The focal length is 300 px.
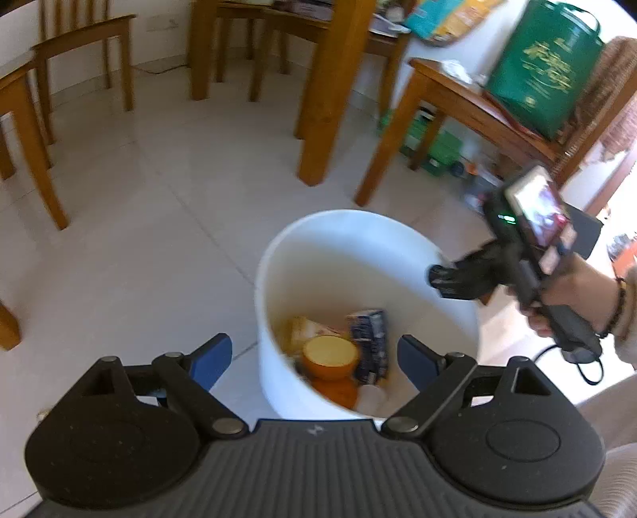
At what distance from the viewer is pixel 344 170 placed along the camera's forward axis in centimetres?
89.2

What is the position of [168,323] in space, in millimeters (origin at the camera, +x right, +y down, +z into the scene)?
(-274, 97, 509)

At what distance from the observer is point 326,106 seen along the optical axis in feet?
1.976

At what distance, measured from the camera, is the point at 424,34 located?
70.3 centimetres

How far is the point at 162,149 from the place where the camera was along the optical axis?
2.633 feet

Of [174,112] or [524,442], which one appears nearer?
[524,442]

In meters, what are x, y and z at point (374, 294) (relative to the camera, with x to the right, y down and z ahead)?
(0.088, 0.030, 0.409)

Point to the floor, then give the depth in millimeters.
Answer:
[159,223], 637 millimeters

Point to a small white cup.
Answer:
(370, 396)

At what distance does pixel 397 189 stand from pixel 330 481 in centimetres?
95.6

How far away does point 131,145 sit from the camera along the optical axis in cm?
79.4

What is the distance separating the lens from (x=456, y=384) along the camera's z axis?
75 mm

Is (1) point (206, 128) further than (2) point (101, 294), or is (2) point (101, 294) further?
(1) point (206, 128)

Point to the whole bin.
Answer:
[360, 239]

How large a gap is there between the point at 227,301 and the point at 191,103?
3.132 ft

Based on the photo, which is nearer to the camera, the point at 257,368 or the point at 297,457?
the point at 297,457

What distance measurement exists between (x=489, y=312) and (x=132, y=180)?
1.050 metres

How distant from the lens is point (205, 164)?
786mm

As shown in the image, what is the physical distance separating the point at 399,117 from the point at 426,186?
47.2 cm

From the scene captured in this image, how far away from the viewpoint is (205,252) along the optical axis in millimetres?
616
